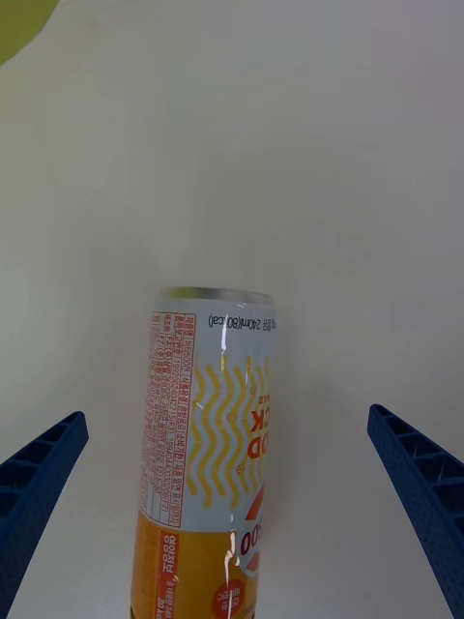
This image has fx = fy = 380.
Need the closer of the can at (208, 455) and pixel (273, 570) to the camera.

The can at (208, 455)

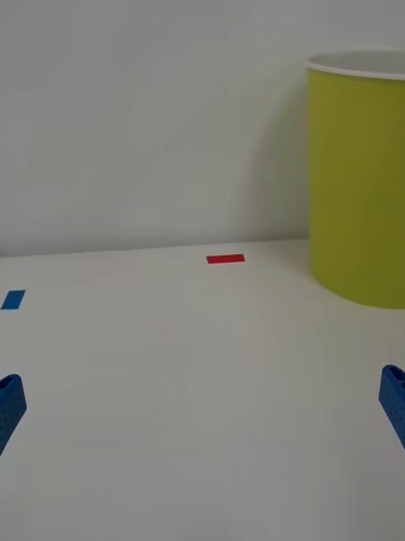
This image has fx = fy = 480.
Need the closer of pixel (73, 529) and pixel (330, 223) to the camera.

Pixel (73, 529)

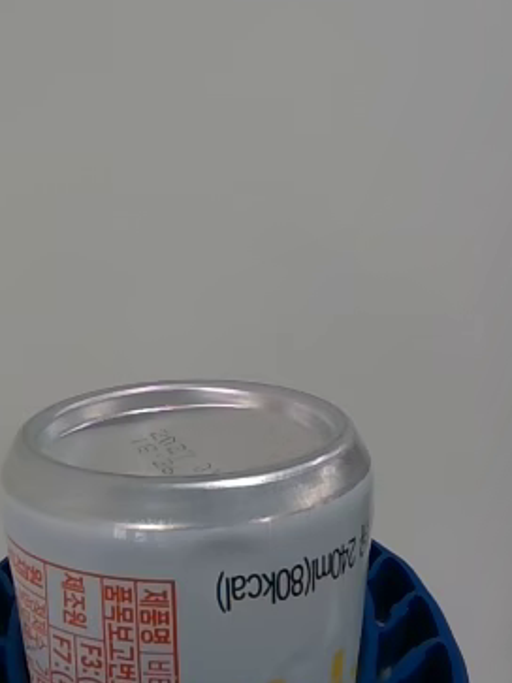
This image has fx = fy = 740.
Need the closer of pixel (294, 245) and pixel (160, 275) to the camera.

Pixel (160, 275)

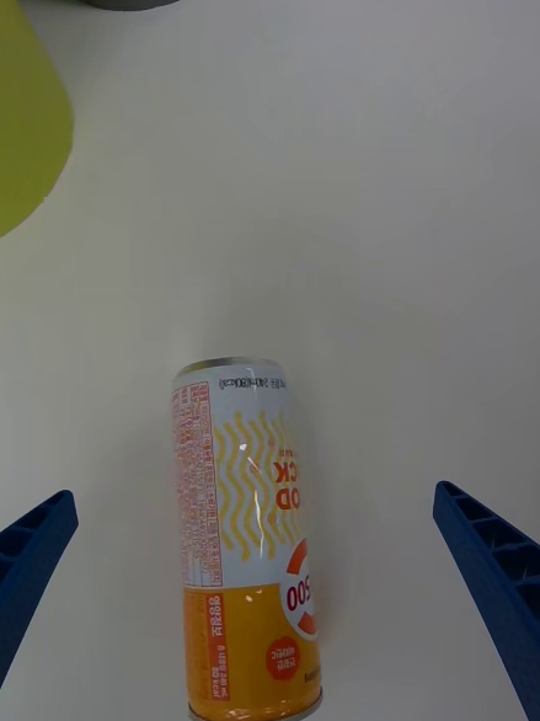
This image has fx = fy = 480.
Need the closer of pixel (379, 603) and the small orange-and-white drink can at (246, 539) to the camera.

The small orange-and-white drink can at (246, 539)

